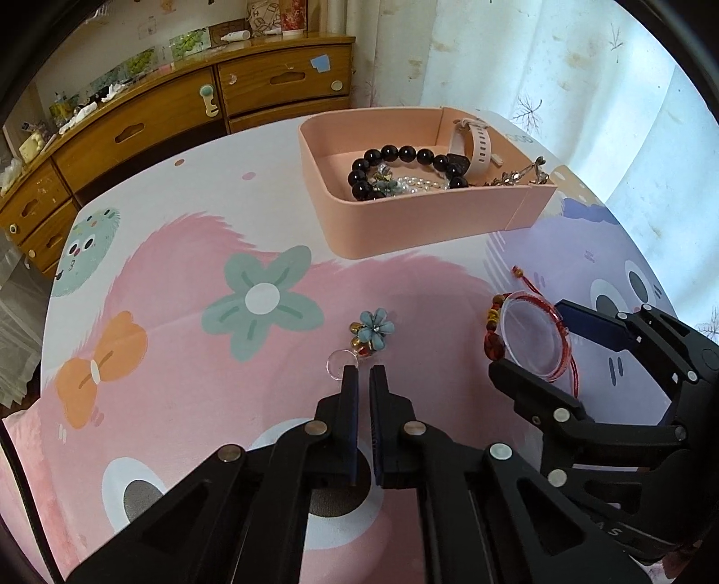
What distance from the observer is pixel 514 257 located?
182 mm

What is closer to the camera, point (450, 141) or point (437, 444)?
point (437, 444)

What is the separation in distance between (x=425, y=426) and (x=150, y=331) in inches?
6.56

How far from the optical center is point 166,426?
11.4cm

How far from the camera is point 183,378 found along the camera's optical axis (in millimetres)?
129

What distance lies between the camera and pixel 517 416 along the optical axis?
12.7 centimetres

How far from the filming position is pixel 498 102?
1.117 feet

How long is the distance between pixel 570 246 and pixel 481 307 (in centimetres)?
13.7

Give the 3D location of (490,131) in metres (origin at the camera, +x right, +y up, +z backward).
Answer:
(0.124, 0.162, -0.199)

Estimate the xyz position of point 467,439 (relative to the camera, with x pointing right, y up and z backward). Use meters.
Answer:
(0.056, -0.069, -0.122)

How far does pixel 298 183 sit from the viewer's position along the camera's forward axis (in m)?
0.208

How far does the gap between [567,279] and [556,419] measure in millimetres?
149

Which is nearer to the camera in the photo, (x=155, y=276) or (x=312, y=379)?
(x=312, y=379)

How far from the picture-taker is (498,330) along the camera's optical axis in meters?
0.134

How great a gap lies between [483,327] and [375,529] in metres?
0.126

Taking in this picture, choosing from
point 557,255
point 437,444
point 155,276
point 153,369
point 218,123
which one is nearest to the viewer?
point 437,444

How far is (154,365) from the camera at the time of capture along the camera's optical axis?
0.130 meters
